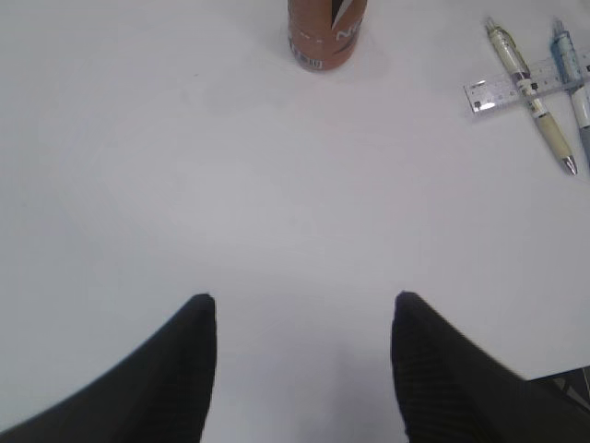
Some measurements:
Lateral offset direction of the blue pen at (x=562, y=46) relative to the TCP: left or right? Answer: right
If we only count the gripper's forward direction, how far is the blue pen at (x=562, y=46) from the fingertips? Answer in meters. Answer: 0.304 meters
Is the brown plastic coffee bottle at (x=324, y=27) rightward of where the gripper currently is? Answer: yep
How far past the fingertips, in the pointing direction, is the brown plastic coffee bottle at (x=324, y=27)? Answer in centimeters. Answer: 23.6 centimeters
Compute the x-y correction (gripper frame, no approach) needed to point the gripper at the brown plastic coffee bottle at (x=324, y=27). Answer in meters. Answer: 0.016 meters to the right, 0.075 meters up
